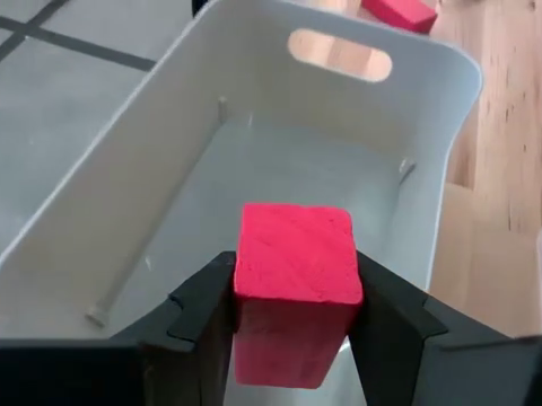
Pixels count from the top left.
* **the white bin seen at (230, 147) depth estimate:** 23.5 cm
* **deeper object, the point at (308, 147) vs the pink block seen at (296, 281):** the point at (308, 147)
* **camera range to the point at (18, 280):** 11.9 cm
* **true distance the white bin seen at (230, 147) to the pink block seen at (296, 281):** 16.3 cm
